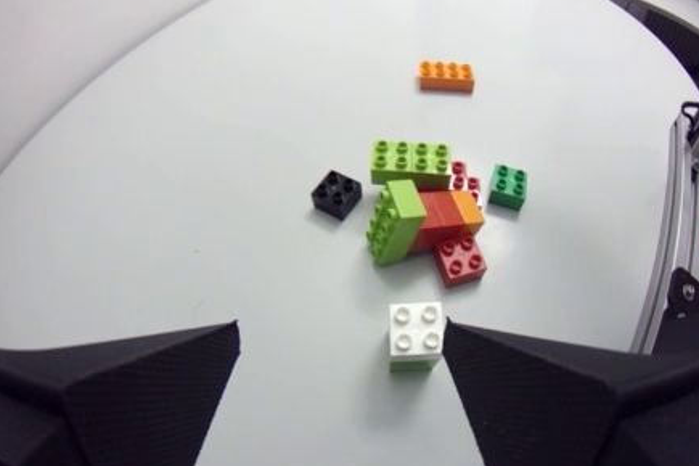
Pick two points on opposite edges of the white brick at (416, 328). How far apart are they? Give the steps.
Physical size ≈ 3.5 cm
Edges: (416, 302), (416, 362)
Size in the image = 362 − 302 = 60 px
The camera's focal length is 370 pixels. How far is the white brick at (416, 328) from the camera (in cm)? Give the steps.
Depth = focal length × physical size / size in the image = 370 × 3.5 / 60 = 21.6 cm
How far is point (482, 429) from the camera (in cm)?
8.5
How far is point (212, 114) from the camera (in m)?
0.410
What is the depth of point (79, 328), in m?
0.286
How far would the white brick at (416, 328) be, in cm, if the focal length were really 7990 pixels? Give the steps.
Depth = focal length × physical size / size in the image = 7990 × 3.5 / 60 = 466.1 cm
